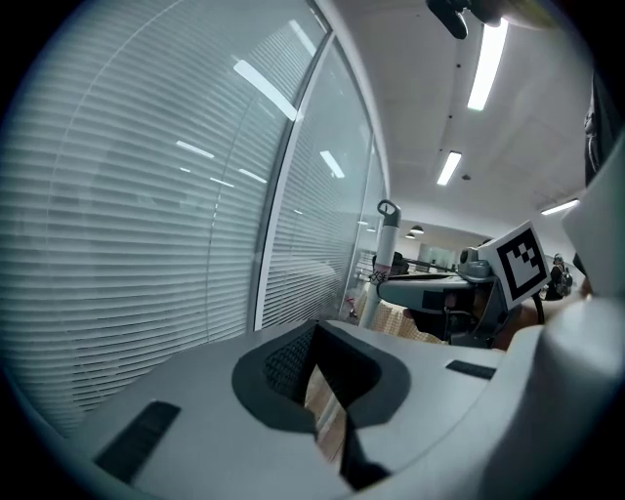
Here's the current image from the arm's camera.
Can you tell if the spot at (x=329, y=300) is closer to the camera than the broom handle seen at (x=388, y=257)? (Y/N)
N
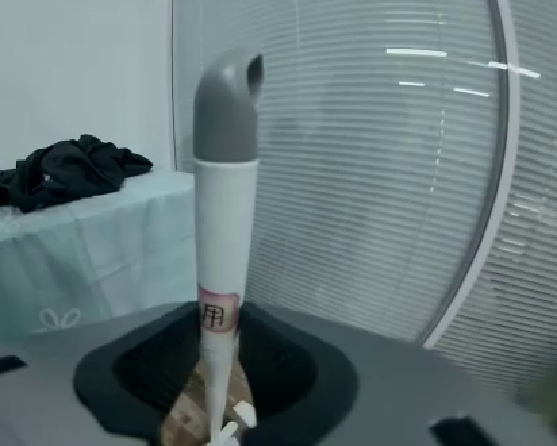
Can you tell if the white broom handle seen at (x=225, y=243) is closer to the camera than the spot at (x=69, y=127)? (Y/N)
Y
